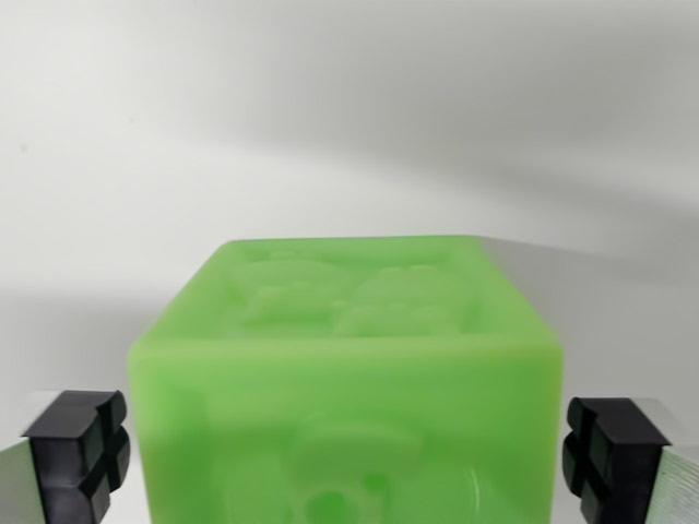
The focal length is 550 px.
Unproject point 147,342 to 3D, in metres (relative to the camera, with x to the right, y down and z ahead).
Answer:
(-0.027, 0.010, 0.071)

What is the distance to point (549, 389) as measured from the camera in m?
0.070

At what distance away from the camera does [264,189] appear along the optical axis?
0.114m

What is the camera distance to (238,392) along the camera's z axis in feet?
0.229

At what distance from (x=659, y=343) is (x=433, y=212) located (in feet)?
0.192

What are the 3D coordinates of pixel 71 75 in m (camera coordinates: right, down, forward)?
(-0.055, -0.036, 0.108)

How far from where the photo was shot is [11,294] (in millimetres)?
121

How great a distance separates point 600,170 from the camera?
0.367 ft

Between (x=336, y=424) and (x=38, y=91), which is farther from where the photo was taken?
(x=38, y=91)

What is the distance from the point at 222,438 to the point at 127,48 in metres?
0.077

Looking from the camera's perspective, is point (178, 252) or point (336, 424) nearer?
point (336, 424)

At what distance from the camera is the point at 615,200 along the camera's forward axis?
0.372 feet

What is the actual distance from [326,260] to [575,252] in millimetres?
54

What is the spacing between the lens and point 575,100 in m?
0.108

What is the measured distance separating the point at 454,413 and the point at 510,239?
0.180 ft

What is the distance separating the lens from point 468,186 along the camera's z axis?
0.371 feet

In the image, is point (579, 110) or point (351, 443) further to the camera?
point (579, 110)

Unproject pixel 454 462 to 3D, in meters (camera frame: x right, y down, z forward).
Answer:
(0.013, 0.026, 0.073)

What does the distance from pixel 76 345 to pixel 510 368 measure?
0.099m

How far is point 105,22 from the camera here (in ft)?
0.344

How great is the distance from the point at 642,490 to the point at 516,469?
3.0 centimetres
